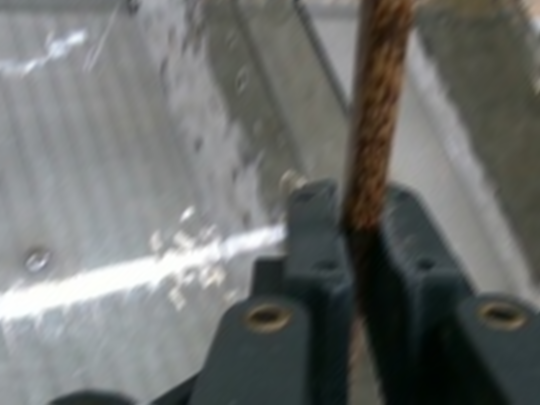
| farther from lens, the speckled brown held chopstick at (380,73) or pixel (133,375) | Pixel (133,375). |
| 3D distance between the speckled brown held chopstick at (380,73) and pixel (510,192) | 296 mm. |
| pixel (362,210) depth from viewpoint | 90 mm. |
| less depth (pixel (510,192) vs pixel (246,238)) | Pixel (246,238). |
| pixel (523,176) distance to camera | 330 mm. |
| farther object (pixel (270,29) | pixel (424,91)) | Pixel (424,91). |
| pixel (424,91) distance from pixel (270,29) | 167 mm. |
